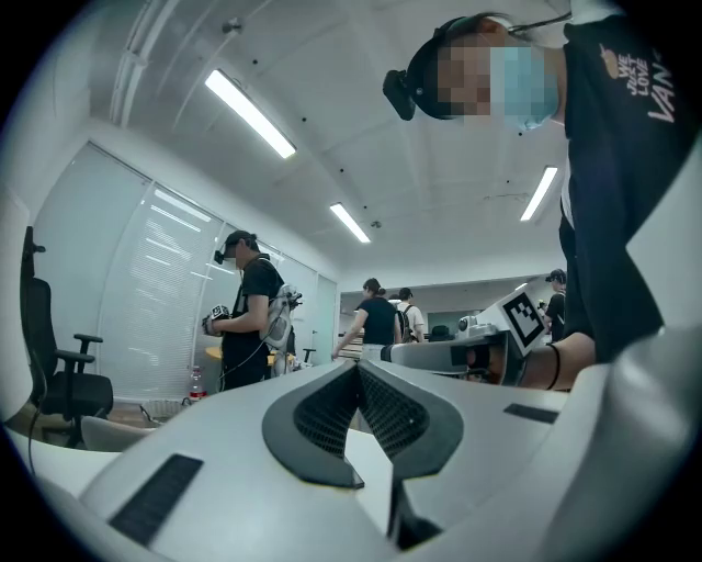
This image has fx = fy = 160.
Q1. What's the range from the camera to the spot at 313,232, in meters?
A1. Roughly 3.797 meters.

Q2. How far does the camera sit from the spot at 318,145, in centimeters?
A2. Roughly 218.6 centimeters.

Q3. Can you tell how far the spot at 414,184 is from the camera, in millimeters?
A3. Roughly 2883 millimeters.

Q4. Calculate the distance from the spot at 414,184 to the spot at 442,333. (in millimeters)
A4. Roughly 2938 millimeters.

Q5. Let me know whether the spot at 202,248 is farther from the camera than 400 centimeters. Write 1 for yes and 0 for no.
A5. 0

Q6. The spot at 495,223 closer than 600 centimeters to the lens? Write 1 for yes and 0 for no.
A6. 1

